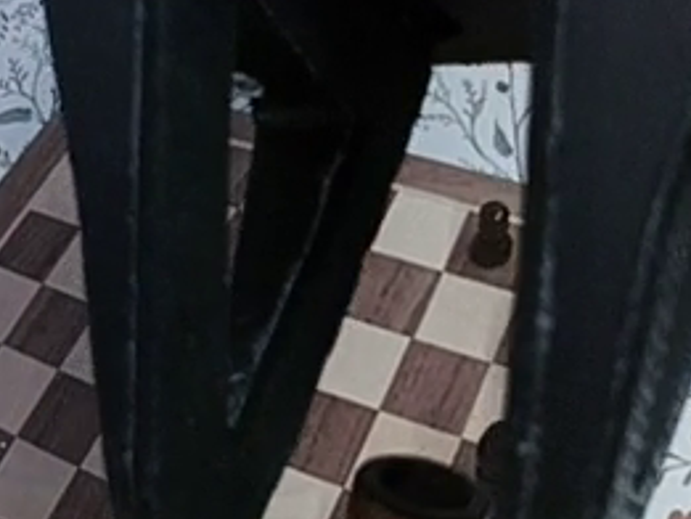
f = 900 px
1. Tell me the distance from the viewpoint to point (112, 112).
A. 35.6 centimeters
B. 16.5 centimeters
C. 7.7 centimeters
C
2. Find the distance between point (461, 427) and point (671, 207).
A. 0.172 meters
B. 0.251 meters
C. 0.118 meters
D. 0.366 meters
B
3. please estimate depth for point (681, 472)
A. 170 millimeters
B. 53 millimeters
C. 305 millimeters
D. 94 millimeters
C
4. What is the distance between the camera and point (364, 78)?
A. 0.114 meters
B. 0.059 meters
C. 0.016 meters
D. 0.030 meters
A
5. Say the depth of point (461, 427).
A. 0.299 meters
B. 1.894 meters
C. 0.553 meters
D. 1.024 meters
A
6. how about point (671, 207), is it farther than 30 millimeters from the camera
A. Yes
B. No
A
